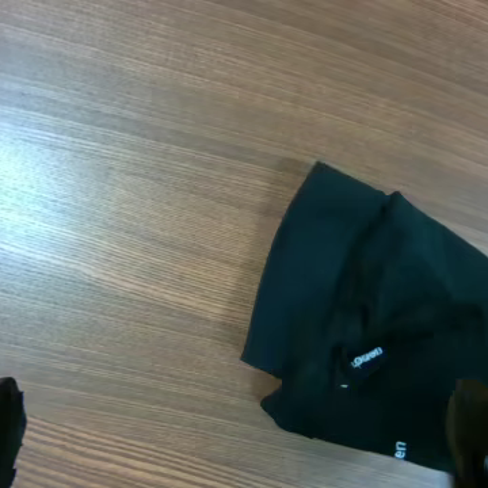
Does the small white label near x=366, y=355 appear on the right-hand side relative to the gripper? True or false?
True.

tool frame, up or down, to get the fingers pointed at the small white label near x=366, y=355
Down.

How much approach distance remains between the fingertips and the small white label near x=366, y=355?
22.2 centimetres.

